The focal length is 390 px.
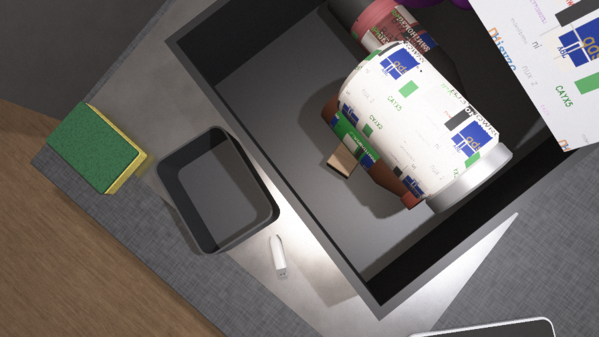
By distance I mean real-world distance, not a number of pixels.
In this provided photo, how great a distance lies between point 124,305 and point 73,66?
3.009ft

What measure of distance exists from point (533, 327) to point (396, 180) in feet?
0.703

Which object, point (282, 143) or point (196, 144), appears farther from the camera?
point (282, 143)

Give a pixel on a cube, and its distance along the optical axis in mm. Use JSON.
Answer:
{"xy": [342, 161], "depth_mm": 408}

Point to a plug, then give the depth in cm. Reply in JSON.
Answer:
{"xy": [278, 256], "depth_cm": 41.9}

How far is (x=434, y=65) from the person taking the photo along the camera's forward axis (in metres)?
0.382

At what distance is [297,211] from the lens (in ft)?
1.037

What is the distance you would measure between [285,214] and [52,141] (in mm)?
280

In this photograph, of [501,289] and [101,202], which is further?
[101,202]

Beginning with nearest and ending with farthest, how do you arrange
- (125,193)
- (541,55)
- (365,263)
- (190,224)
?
(541,55) → (190,224) → (365,263) → (125,193)

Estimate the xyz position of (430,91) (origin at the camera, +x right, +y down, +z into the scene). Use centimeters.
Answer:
(9.8, -5.8, 29.0)

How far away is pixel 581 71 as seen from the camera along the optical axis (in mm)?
257

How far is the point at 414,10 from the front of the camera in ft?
1.486

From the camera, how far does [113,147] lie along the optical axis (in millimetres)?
435

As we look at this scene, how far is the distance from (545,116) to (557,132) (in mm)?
15

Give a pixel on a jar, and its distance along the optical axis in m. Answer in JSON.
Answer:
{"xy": [420, 126], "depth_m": 0.286}

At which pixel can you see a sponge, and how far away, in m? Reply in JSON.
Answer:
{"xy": [95, 148], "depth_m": 0.436}

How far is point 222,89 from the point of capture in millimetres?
458

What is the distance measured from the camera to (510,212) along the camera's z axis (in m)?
0.303

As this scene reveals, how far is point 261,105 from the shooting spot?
452 millimetres

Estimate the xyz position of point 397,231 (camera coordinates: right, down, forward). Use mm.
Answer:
(107, 68, 422)
